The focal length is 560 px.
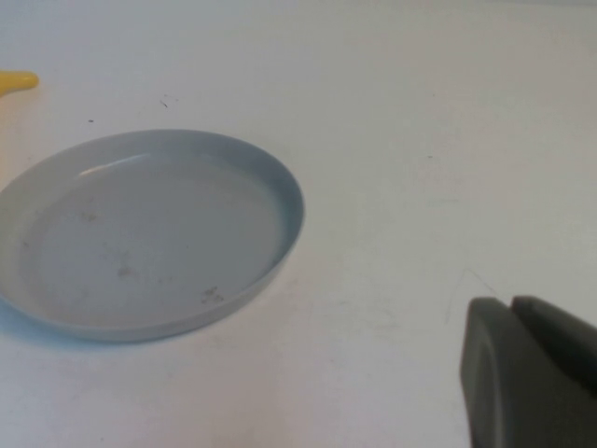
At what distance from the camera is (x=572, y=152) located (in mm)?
461

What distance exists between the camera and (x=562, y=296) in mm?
336

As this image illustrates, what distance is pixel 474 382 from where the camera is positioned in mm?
113

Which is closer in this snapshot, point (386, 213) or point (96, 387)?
point (96, 387)

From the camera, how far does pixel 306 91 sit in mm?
513

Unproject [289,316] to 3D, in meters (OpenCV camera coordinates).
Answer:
(-0.001, 0.048, 0.310)

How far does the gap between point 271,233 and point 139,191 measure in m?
0.098

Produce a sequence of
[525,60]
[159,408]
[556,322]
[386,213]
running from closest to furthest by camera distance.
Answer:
[556,322] → [159,408] → [386,213] → [525,60]

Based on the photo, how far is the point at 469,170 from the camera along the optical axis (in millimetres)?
432

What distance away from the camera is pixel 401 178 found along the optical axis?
417mm

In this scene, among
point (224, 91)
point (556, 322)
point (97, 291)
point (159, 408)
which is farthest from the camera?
point (224, 91)

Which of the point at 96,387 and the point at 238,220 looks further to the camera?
the point at 238,220

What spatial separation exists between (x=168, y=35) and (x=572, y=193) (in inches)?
16.30

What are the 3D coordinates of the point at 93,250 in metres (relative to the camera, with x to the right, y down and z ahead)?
(-0.117, 0.012, 0.337)

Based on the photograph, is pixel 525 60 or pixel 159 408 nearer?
pixel 159 408

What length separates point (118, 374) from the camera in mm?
277

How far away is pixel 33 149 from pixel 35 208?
8.4cm

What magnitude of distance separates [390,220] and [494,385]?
0.945 feet

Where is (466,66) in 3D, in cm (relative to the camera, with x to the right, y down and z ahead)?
(18.0, -16.7, 57.8)

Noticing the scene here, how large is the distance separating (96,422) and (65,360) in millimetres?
40

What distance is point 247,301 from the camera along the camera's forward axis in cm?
31.2

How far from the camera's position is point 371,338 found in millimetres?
303

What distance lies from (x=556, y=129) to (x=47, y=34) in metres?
0.495
